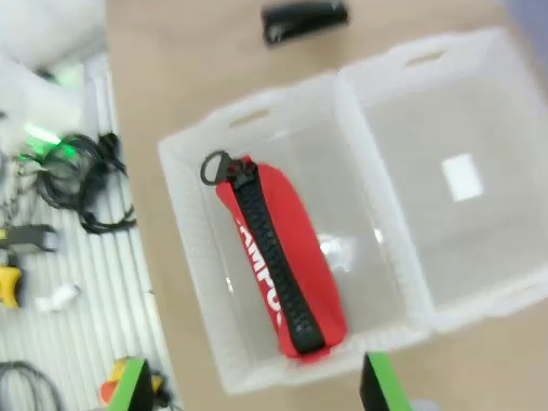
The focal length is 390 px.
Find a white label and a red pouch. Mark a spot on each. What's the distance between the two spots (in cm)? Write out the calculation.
White label: at (460, 172), depth ≈ 40.4 cm
Red pouch: at (280, 242), depth ≈ 36.0 cm
Gap across the image ≈ 23.2 cm
Depth gap = 40.4 - 36.0 = 4.4 cm
Straight-line distance = sqrt(gap across the image^2 + depth gap^2) = sqrt(23.2^2 + 4.4^2) = 23.6 cm
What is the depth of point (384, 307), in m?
0.415
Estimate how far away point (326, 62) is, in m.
0.462
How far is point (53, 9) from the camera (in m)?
1.385
